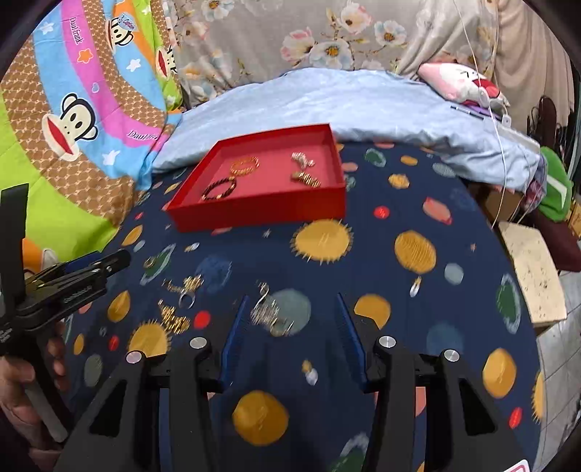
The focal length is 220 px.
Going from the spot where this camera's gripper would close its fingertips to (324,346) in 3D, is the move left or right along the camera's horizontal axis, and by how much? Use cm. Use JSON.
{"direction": "right", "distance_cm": 2.6}

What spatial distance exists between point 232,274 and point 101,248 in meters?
0.340

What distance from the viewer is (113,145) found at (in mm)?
449

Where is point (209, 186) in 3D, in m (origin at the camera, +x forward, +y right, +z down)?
(0.375, -0.147, -0.103)

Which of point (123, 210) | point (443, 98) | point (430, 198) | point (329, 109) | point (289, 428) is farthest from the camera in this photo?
point (443, 98)

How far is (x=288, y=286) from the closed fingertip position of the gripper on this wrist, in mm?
93

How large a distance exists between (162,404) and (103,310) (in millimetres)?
182

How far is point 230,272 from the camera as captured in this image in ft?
0.808

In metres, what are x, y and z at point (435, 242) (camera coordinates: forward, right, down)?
(0.225, 0.167, -0.002)

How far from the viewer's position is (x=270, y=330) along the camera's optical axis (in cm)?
19.3

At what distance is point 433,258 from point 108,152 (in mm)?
757

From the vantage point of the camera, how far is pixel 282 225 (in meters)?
0.282

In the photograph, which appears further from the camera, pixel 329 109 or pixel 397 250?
pixel 329 109

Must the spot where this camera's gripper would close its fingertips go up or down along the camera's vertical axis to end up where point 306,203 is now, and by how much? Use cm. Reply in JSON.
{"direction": "up", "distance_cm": 8.4}

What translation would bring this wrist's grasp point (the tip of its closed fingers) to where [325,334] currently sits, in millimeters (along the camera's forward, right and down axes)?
(53, 28, 41)

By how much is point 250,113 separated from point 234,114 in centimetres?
7.3

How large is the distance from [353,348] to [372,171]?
32.6cm

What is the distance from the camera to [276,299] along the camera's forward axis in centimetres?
21.4

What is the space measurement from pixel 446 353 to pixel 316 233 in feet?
0.689

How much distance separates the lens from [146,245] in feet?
1.017

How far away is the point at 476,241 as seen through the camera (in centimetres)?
21.3

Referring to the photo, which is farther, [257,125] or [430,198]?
[257,125]

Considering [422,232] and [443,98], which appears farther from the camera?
[443,98]

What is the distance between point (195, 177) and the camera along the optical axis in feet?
1.141

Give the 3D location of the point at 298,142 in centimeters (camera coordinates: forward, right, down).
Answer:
(42.7, 1.4, -20.8)

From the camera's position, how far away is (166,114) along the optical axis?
633mm

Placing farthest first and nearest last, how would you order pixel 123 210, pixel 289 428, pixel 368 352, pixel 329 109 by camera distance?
pixel 329 109 > pixel 123 210 > pixel 289 428 > pixel 368 352
